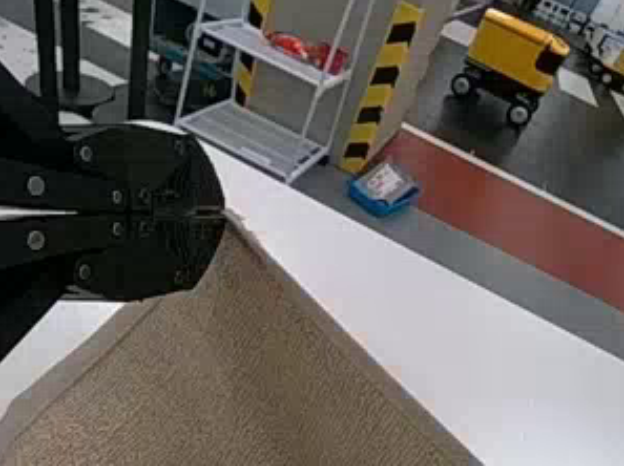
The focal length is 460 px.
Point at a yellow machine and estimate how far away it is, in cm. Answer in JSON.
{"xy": [515, 57], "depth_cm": 359.1}
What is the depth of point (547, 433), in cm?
32.5
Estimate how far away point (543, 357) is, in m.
0.389
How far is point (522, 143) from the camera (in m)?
3.548
